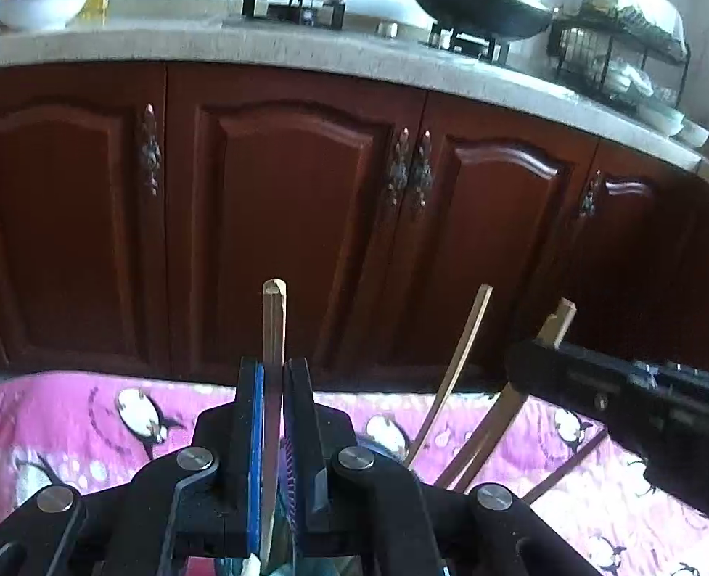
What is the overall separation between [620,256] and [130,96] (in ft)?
3.576

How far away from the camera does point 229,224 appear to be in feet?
2.355

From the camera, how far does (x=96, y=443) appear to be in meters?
0.275

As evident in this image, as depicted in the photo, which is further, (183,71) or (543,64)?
(543,64)

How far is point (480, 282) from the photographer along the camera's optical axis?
909 millimetres

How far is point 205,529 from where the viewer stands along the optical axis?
2.57 inches

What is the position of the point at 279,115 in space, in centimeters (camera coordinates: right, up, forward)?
(-10.6, 25.8, 62.8)

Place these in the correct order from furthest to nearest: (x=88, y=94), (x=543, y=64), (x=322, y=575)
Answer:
1. (x=543, y=64)
2. (x=88, y=94)
3. (x=322, y=575)

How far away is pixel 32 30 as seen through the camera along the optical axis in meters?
0.466

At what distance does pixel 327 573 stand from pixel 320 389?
81.1cm

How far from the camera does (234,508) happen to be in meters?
0.070

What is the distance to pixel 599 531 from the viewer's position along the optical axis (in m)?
0.339

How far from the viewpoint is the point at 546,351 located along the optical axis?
13.7cm

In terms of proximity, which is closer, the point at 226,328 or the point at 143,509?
the point at 143,509

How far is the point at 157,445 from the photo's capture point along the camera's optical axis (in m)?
0.290

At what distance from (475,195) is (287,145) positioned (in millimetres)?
350

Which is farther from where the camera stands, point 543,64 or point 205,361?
point 543,64

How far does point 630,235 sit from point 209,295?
966 millimetres

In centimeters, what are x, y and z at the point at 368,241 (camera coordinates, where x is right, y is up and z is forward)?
(2.5, 8.1, 79.5)

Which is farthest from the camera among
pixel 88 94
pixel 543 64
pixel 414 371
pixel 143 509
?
pixel 543 64

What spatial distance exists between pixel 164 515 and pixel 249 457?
0.023m

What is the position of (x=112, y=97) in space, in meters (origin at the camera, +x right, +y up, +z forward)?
(-0.344, 0.282, 0.542)

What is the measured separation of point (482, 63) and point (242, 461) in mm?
863
